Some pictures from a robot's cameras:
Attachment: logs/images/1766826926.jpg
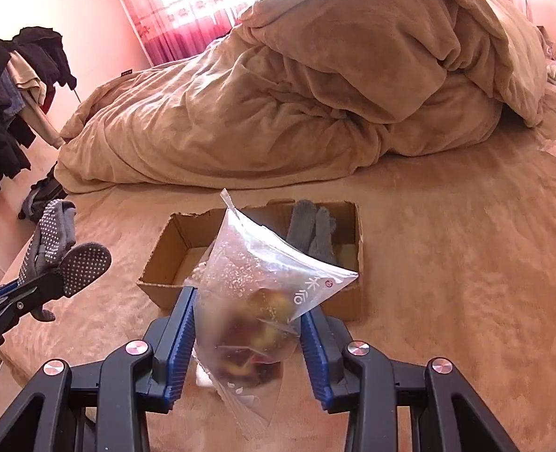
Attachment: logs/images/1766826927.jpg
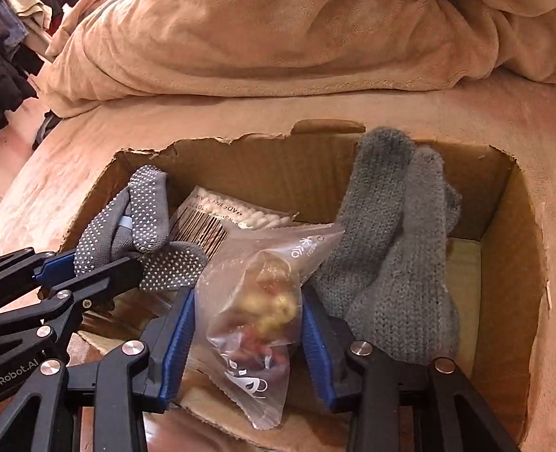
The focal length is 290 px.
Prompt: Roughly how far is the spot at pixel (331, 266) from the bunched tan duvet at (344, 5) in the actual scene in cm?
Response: 22.7

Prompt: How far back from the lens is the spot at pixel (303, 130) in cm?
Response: 13.1

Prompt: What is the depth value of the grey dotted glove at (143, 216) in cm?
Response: 14.1

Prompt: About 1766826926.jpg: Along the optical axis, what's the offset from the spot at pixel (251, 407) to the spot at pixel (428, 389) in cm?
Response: -4.5

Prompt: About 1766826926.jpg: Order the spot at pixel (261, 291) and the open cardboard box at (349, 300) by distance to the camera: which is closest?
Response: spot at pixel (261, 291)

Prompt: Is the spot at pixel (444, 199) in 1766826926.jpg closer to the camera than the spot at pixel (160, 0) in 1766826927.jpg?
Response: no

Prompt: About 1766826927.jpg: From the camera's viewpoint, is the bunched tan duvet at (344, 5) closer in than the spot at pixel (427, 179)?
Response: no

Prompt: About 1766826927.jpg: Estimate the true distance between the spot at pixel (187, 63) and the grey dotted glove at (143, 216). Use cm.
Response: 23.8

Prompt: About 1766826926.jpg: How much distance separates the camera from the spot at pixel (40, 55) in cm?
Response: 107.9

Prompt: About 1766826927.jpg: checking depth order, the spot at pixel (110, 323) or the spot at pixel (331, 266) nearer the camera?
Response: spot at pixel (331, 266)

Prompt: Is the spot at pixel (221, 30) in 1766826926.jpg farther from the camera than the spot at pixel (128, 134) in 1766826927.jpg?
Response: yes

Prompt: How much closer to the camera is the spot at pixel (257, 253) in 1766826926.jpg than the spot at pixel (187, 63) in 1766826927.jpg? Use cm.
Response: 18.1

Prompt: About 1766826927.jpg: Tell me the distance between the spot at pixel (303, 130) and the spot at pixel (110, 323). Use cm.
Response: 16.3

